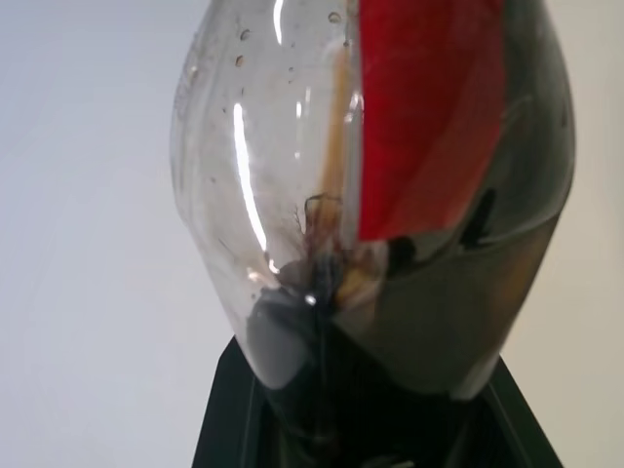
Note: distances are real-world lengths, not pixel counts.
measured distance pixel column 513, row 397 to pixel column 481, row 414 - 0.7 centimeters
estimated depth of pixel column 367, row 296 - 8.6 centimeters
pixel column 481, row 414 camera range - 6.9 centimeters
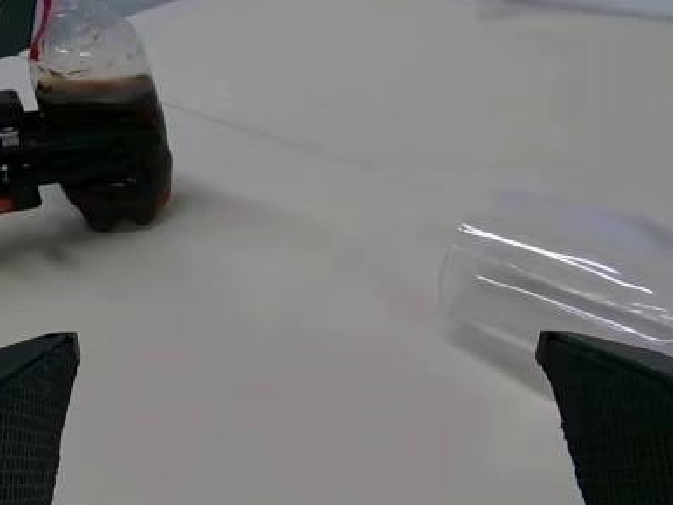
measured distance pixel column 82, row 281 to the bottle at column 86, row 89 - 10.4 centimeters
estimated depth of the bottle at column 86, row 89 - 36.1 centimeters
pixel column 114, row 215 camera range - 39.3 centimeters
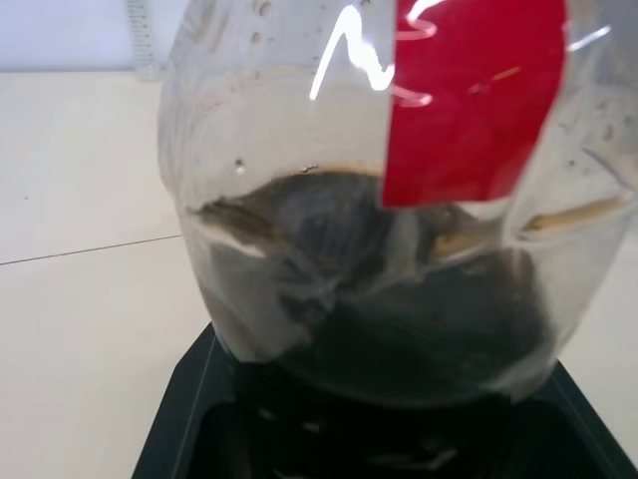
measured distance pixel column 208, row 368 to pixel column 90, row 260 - 17.0 centimeters
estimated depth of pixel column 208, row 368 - 6.4 centimeters
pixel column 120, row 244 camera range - 21.4 centimeters
